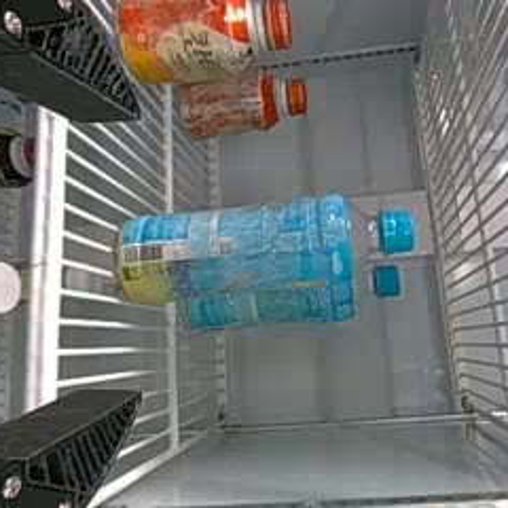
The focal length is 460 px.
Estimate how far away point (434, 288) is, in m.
0.57
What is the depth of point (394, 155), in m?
0.61
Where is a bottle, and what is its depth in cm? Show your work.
Position in the image: (193, 41)
Endpoints: (121, 42), (291, 42)
Size in pixels = 291 − 121 = 170 px
Physical size ≈ 12.8 cm
Distance = focal length × physical size ÷ size in pixels = 460 × 12.8 ÷ 170 = 34.6 cm
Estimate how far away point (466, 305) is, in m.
0.55
